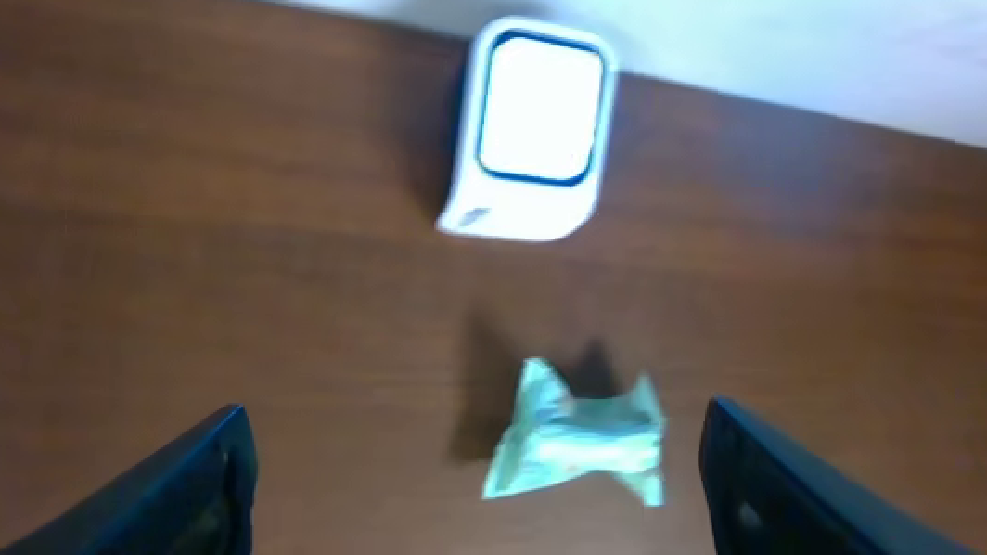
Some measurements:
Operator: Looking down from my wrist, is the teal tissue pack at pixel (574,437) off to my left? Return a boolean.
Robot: false
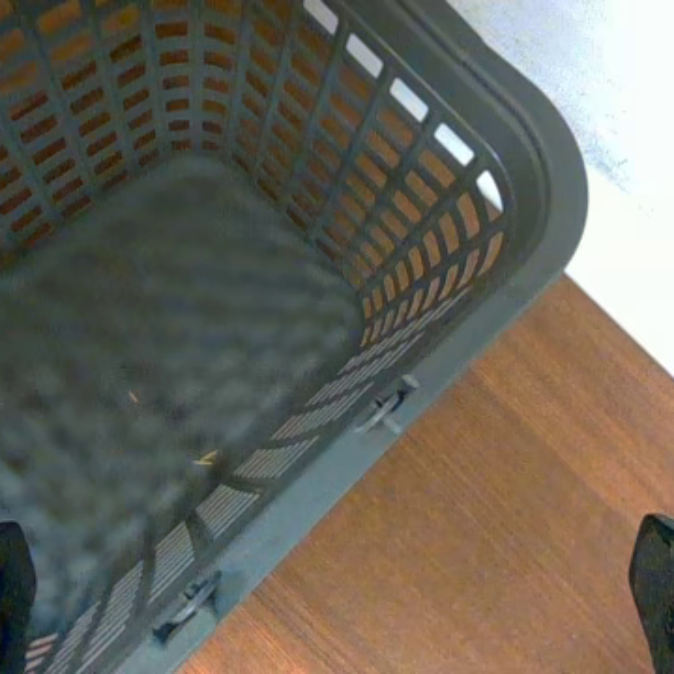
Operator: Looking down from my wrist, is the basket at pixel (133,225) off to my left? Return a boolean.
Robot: true
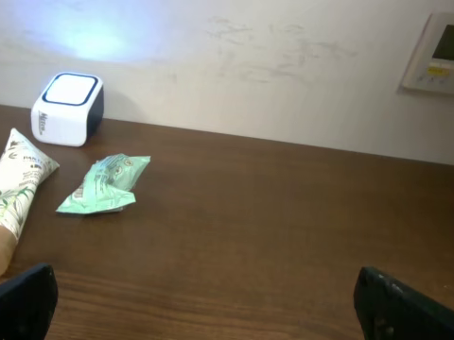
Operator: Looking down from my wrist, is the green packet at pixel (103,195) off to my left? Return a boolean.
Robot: true
